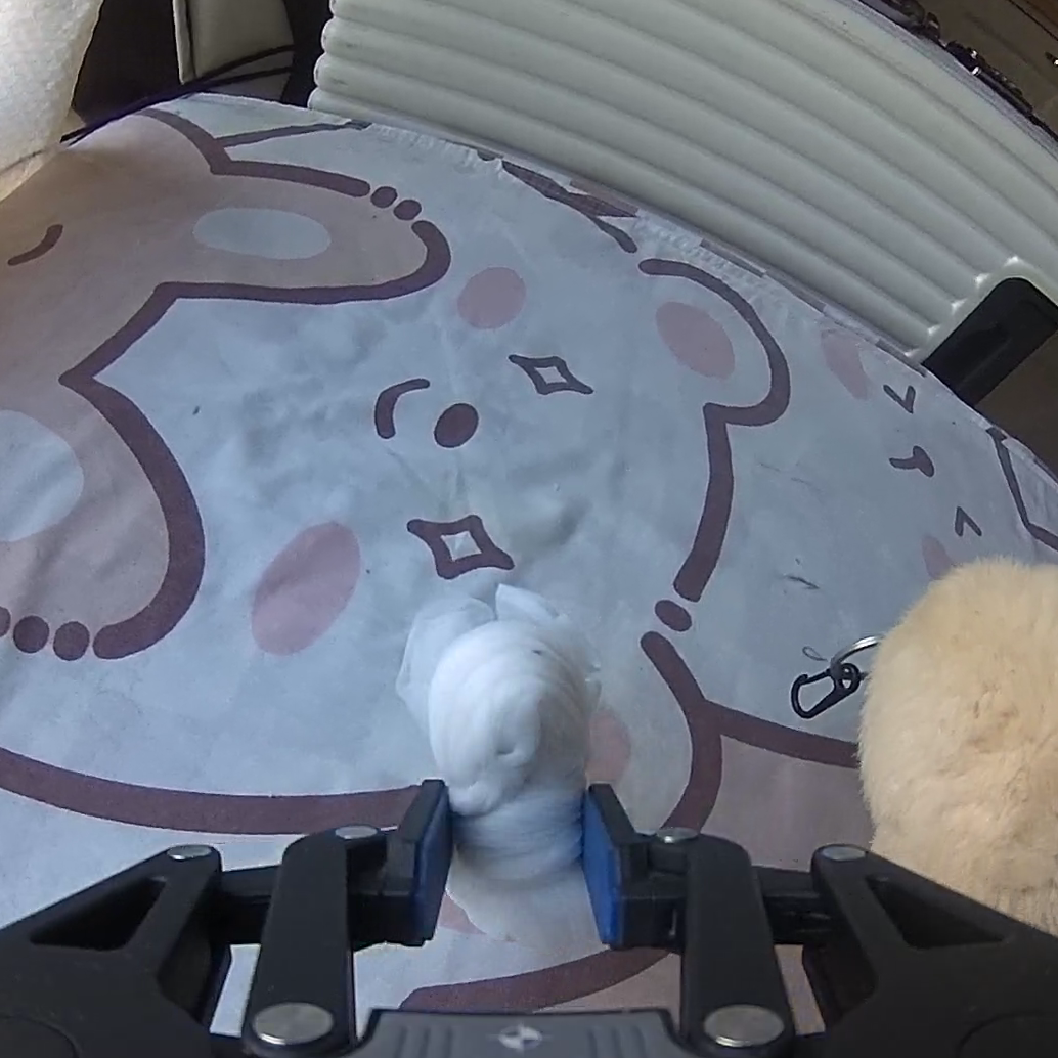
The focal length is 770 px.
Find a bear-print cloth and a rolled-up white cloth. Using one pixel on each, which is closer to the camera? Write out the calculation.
Bear-print cloth: at (85, 563), depth ≈ 21.9 cm
Rolled-up white cloth: at (499, 682), depth ≈ 13.8 cm
Depths: 13.8 < 21.9
Answer: rolled-up white cloth
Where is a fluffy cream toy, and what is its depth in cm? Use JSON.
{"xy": [1017, 734], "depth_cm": 12.8}
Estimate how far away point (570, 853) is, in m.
0.15
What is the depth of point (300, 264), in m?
0.30
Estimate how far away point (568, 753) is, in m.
0.14
